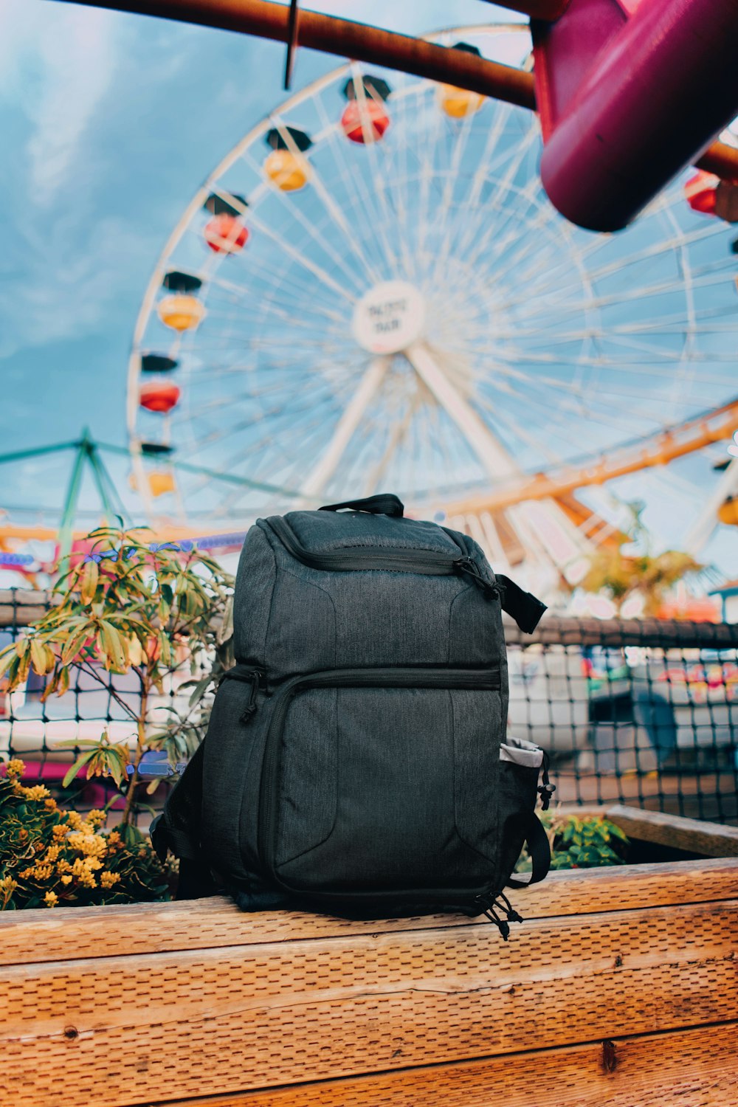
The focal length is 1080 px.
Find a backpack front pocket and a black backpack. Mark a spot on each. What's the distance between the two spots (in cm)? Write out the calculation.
Backpack front pocket: pixel (381, 781), depth ~ 113.6 cm
Black backpack: pixel (364, 728), depth ~ 114.2 cm
Offset in the image plane ~ 5.9 cm
Depth offset = 114.2 - 113.6 = 0.6 cm
Straight-line distance = sqrt(offset in the image plane**2 + depth offset**2) = sqrt(5.9**2 + 0.6**2) = 5.9 cm
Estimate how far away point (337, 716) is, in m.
1.14
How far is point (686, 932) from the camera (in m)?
1.20
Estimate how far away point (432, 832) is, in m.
1.14
